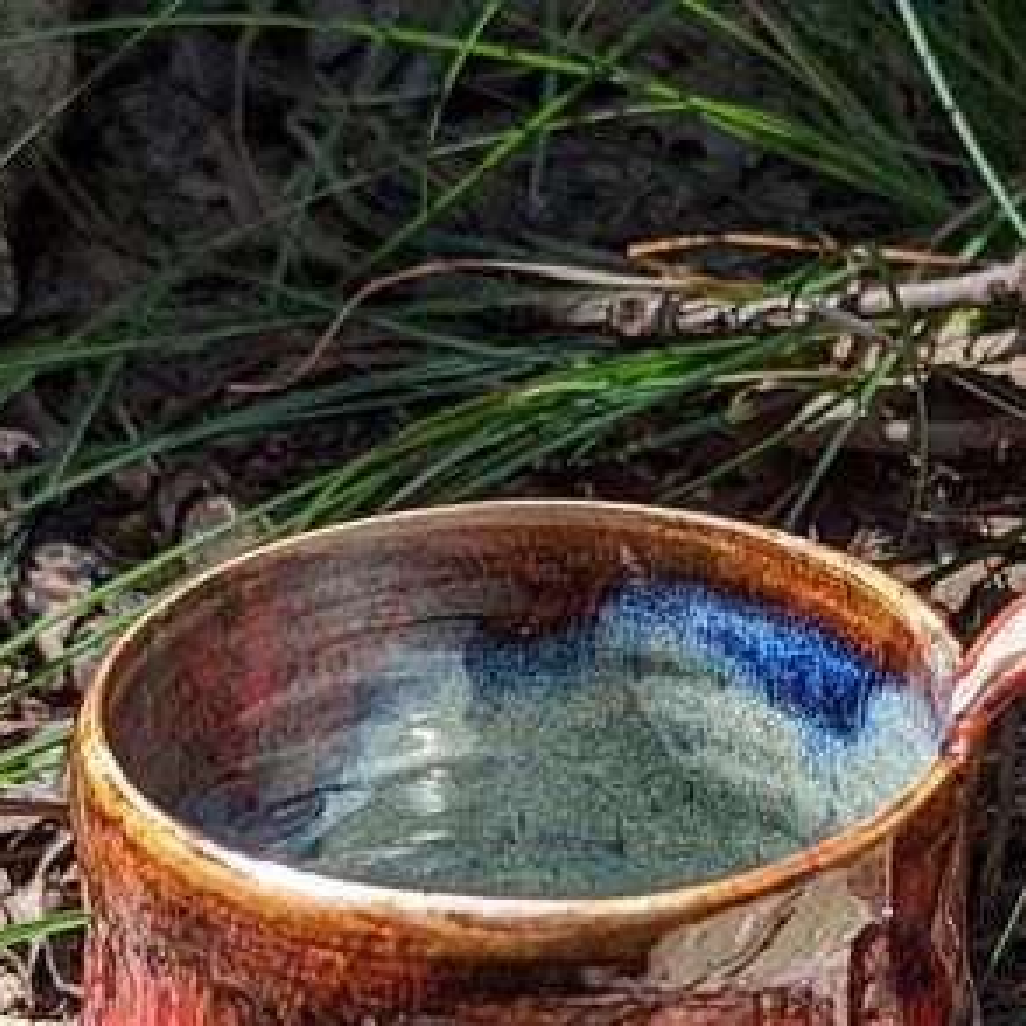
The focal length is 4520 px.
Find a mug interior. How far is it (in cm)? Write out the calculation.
Position in the image: (530, 702)
Opposite edges: (103, 709), (943, 688)
Size in pixels = √((943 − 103)² + (709 − 688)²) = 840 px
Real size ≈ 9.4 cm
Distance from the camera = focal length × real size / size in pixels = 4520 × 9.4 / 840 = 50.6 cm
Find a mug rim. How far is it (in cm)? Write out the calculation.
Position in the image: (435, 905)
Opposite edges: (78, 800), (940, 744)
Size in pixels = √((940 − 78)² + (800 − 744)²) = 864 px
Real size ≈ 8.1 cm
Distance from the camera = focal length × real size / size in pixels = 4520 × 8.1 / 864 = 42.4 cm
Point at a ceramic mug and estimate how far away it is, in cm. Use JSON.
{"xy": [600, 1006], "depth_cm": 42.2}
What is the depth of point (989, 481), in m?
0.62
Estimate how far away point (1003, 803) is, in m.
0.56
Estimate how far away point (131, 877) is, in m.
0.43
